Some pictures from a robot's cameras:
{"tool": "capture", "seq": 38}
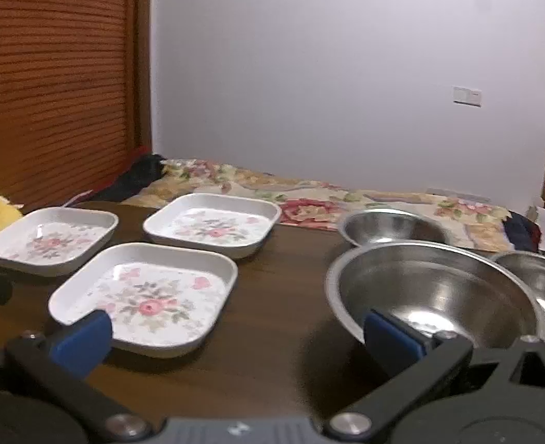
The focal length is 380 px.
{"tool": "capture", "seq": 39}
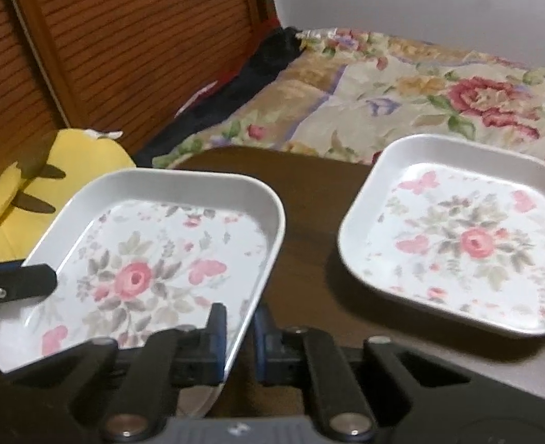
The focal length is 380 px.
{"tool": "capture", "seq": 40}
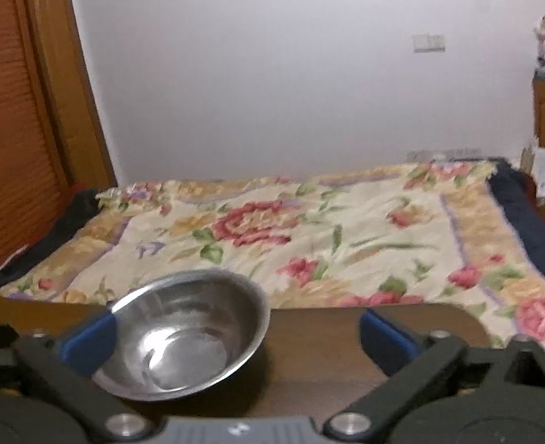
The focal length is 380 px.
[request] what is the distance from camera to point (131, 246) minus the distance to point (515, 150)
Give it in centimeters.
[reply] -68.5
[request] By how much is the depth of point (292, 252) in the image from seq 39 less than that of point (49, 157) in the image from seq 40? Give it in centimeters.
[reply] 95.3
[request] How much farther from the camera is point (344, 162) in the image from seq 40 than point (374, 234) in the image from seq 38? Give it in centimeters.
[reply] 157.4
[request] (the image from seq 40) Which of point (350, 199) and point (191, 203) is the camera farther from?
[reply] point (191, 203)
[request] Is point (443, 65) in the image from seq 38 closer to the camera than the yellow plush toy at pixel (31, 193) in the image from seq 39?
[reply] No.
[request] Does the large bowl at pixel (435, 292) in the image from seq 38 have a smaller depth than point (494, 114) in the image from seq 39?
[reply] Yes.
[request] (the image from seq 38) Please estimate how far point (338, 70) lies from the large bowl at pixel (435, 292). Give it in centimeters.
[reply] 194.9
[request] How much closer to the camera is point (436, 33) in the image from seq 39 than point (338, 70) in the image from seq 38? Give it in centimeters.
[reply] 52.1
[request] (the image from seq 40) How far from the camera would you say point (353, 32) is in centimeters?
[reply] 171.8
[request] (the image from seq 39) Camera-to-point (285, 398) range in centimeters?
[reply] 16.9
